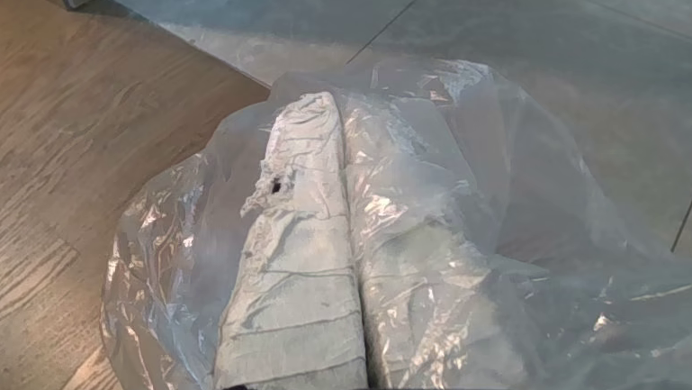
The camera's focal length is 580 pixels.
Prompt: Pixel (85, 200) from pixel (188, 36), distance? Measure in millimetres. No need to be exact. Digits only.
Response: 428

Prompt: Quick one: pixel (85, 200) or pixel (49, 49), which is farther out from the camera?
Response: pixel (49, 49)

Prompt: Please verify whether the lens is less than 3000 mm from pixel (363, 36).
Response: Yes

Prompt: What's the 3D distance pixel (343, 56) to pixel (363, 36)? Measure in millimetres. No need to be exact. Digits only.
Response: 77

Prompt: Need depth of pixel (343, 56) from the camera. Measure in millimetres. No need to be exact. Digits only.
Response: 1135

